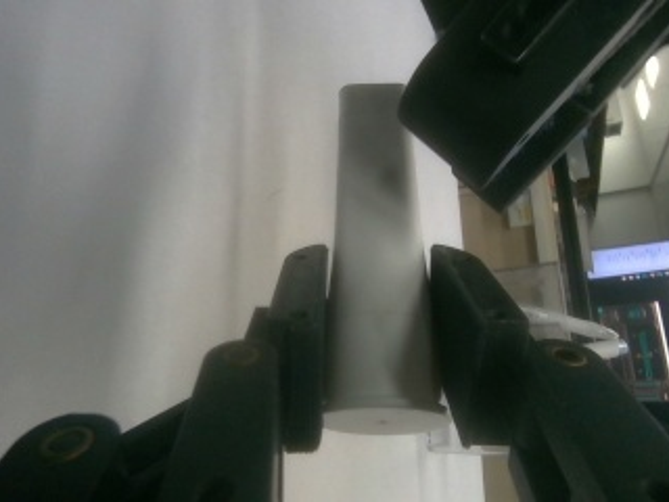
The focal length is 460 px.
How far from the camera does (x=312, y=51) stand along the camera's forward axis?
0.24 metres

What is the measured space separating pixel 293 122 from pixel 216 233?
84mm

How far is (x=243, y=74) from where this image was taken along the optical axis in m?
0.18

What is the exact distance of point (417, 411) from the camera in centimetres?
7.0

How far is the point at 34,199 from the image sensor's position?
4.06 inches

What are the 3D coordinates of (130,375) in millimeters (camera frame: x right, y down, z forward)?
(-53, 33, 119)

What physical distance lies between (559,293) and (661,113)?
12.134 ft

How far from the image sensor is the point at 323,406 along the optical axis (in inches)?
2.82

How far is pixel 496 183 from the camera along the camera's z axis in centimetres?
14.6

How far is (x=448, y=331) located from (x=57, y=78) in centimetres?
11.0

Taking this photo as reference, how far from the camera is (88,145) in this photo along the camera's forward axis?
0.12 metres

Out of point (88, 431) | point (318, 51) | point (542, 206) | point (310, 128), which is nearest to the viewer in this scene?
point (88, 431)

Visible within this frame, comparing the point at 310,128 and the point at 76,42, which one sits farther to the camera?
the point at 310,128

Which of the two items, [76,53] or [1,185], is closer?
[1,185]

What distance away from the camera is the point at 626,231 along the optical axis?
3185 millimetres

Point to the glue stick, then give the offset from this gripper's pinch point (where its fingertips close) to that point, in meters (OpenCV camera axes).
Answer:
(377,260), offset (-0.002, -0.005, -0.030)

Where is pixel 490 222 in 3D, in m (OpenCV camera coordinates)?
(0.569, -0.104, 1.655)

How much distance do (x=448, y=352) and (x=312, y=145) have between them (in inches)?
6.75
